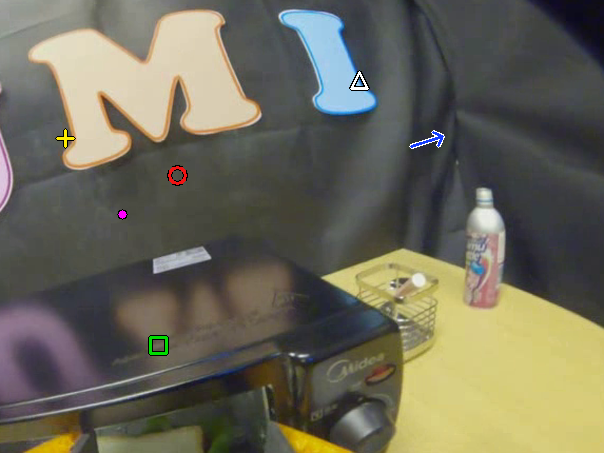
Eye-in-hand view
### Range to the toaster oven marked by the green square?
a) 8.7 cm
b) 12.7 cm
b

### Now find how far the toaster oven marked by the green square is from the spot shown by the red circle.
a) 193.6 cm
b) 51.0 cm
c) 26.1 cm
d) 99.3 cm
b

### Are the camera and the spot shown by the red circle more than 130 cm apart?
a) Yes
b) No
b

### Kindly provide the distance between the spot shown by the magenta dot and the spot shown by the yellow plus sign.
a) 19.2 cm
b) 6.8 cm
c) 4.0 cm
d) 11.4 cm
a

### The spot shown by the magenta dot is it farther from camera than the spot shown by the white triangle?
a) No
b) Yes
a

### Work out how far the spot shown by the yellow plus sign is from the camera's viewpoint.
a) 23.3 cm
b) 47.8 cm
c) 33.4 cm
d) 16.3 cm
b

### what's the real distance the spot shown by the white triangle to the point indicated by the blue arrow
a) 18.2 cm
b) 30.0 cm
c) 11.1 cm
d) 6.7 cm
b

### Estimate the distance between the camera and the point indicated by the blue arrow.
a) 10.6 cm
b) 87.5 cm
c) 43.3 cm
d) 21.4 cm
b

